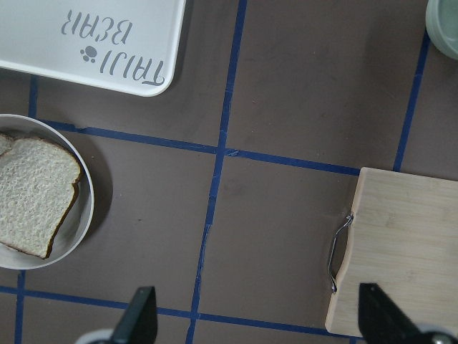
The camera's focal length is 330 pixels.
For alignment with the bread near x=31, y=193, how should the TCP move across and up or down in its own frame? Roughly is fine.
0.25 m to the left and 0.00 m up
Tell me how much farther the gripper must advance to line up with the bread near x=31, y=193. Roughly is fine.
~0.25 m
